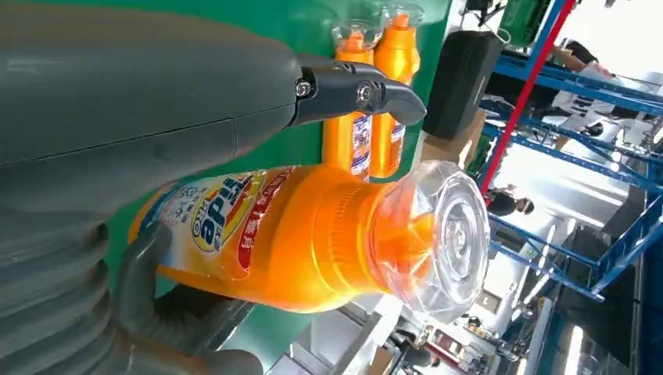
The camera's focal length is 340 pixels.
What's the camera's distance to point (309, 130) (m)? -> Around 0.454 meters
